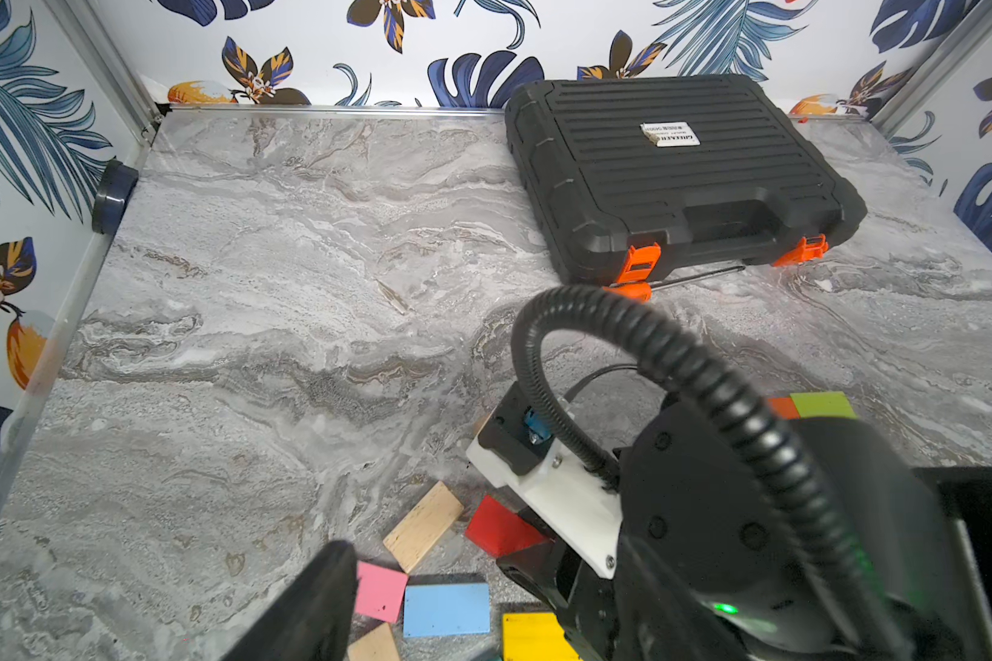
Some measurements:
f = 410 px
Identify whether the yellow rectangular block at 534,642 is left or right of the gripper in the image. Right.
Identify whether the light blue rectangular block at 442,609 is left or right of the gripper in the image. Left.
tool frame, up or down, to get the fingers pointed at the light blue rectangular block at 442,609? Down.
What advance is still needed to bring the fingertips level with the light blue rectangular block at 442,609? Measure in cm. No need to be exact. 11 cm.
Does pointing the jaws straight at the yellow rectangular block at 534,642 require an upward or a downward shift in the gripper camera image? Down.
